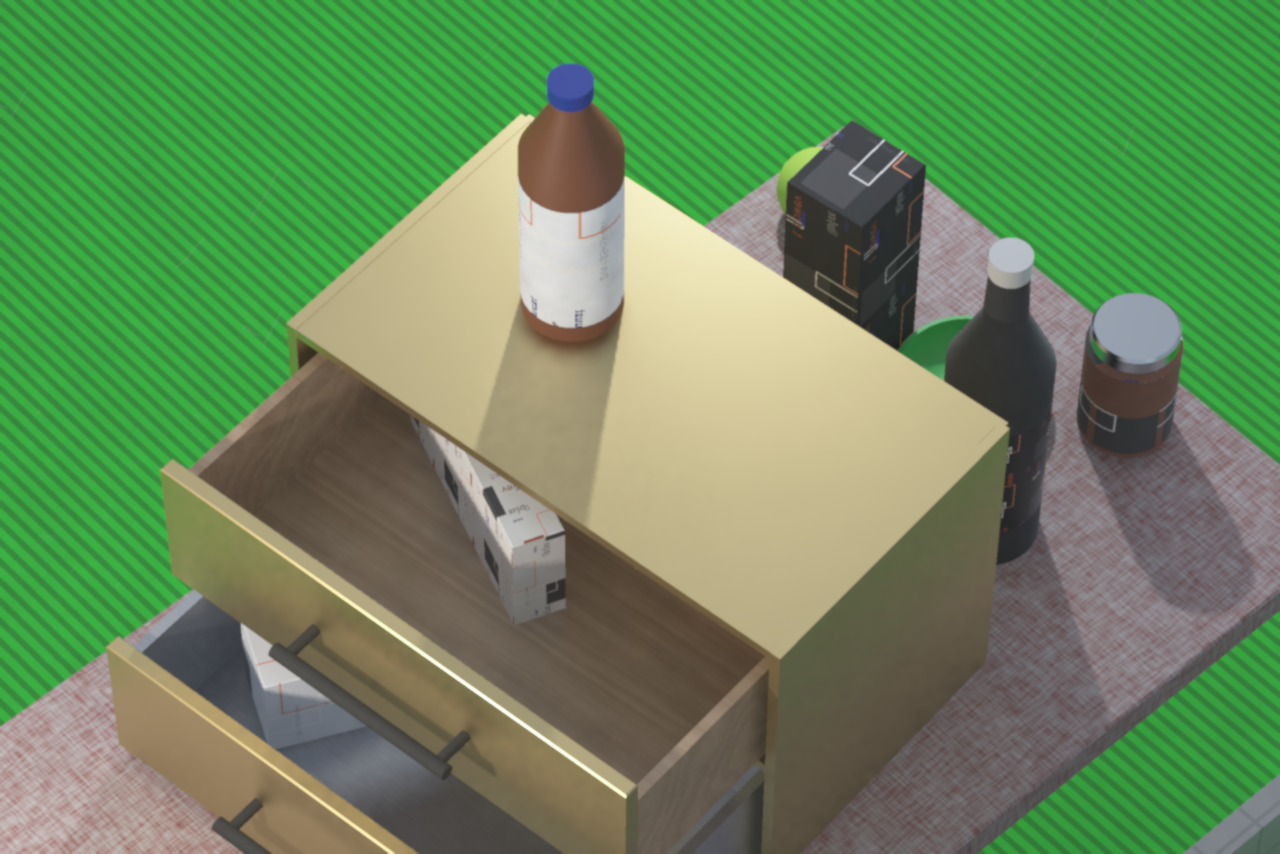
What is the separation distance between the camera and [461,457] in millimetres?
3437

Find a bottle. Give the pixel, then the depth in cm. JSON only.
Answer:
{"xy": [571, 212], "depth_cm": 332.9}

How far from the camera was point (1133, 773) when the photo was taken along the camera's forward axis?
429.9cm

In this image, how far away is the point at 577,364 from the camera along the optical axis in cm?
342.4

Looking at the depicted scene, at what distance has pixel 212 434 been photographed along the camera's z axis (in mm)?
4510

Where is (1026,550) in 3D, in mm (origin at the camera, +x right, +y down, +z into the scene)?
(274, 88, 3662)

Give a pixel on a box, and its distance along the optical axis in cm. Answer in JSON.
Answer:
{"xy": [858, 232], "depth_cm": 358.5}

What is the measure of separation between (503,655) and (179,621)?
23.1 centimetres

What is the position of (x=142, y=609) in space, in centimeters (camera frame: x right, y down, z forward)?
(-42.3, 15.5, 439.6)

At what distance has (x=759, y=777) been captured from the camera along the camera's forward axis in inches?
134.67

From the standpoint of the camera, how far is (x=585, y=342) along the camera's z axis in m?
3.435

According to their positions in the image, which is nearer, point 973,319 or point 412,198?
point 973,319

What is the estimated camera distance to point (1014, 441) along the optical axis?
3.542m

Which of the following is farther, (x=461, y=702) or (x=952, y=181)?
(x=952, y=181)

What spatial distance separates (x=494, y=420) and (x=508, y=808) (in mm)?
255

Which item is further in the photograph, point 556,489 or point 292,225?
point 292,225

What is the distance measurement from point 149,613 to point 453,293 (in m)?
1.009

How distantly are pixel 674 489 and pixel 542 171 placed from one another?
22.7cm

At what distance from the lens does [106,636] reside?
14.367ft
